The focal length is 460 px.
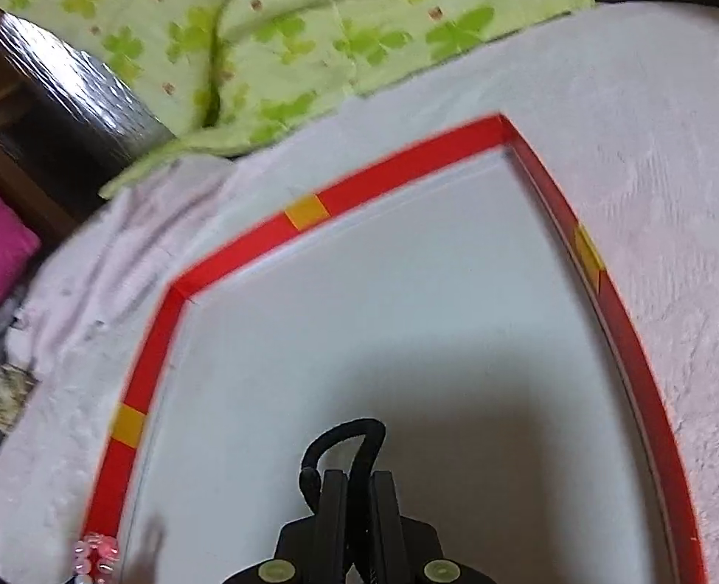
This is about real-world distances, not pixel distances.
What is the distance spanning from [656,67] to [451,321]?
27.8 centimetres

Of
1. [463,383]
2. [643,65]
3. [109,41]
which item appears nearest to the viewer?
[463,383]

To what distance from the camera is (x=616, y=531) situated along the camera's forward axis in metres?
0.103

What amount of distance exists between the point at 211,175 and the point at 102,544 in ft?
1.576

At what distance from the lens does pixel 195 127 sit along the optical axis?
780 mm

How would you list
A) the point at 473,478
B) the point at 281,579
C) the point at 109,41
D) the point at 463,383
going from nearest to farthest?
the point at 281,579
the point at 473,478
the point at 463,383
the point at 109,41

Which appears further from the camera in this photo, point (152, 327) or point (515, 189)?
point (152, 327)

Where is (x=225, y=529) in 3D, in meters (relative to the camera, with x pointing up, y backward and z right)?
(-0.104, -0.175, -0.060)

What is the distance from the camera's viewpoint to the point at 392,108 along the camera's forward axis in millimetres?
425

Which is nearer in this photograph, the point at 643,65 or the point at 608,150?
the point at 608,150

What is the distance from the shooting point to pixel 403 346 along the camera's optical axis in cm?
19.4

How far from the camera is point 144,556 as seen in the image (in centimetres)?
19.0

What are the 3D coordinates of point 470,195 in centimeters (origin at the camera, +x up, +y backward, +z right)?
(5.5, -24.2, 6.1)

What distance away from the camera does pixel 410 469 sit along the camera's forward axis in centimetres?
15.2

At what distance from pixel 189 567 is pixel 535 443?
0.161 metres

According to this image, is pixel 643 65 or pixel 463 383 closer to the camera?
pixel 463 383

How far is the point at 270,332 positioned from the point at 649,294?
0.195 m

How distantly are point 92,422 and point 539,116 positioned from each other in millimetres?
428

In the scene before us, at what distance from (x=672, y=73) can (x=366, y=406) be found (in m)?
0.321

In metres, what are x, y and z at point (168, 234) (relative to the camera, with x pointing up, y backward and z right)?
(0.074, -0.508, -0.227)

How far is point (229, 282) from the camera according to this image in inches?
12.77

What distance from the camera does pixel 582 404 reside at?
0.447ft

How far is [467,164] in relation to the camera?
0.260m
